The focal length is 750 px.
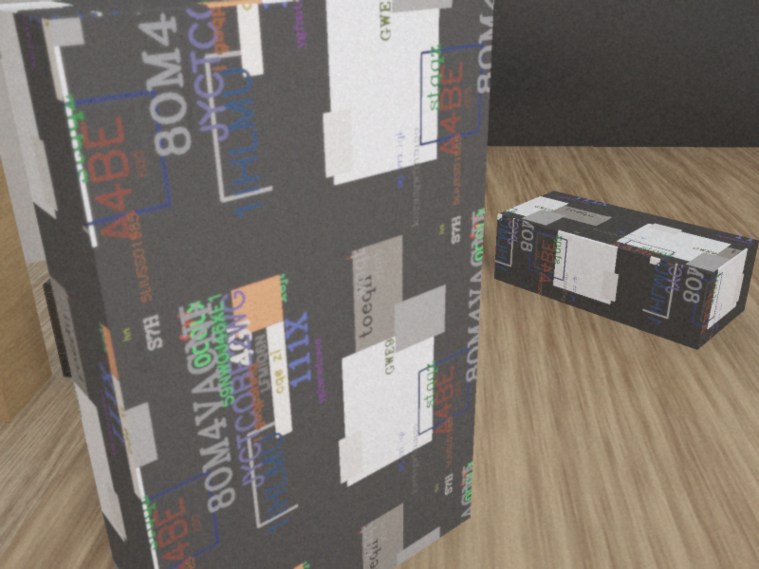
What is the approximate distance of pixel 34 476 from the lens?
1.73 m

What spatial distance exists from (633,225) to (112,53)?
0.53 m

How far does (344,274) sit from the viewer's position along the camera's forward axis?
302mm

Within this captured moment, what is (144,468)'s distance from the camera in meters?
0.27

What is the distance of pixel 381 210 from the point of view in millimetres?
304

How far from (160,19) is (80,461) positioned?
34.1cm

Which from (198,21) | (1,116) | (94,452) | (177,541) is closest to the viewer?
(198,21)

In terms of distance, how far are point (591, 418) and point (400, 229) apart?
26.2cm

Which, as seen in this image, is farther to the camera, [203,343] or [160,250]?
[203,343]

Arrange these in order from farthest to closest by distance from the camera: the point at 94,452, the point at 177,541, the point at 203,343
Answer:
the point at 94,452 → the point at 177,541 → the point at 203,343

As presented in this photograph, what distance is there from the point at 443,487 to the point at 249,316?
0.17 metres

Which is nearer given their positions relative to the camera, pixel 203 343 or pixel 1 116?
pixel 203 343

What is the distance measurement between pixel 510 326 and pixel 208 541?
37.9 centimetres

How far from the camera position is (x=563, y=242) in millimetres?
645

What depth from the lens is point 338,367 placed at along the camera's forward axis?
0.32 metres

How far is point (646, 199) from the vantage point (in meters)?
0.92

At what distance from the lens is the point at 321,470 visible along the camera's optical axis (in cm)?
33.0

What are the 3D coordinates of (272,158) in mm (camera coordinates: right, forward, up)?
(-37, 263, 44)

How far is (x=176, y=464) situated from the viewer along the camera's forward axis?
0.913 ft

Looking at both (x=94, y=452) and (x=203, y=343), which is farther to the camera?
(x=94, y=452)

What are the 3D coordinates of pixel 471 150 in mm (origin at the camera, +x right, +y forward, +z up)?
(40, 327, 58)

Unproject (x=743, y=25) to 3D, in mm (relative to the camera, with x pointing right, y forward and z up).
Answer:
(511, 1053, 365)

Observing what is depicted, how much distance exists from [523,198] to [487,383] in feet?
1.41
